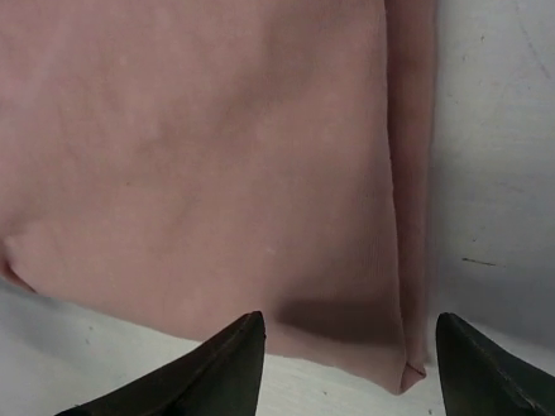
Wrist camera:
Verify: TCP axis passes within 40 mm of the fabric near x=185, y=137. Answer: No.
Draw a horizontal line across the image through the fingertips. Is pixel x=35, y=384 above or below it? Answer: Below.
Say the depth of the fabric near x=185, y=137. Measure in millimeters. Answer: 141 mm.
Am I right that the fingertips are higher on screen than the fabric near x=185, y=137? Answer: No.
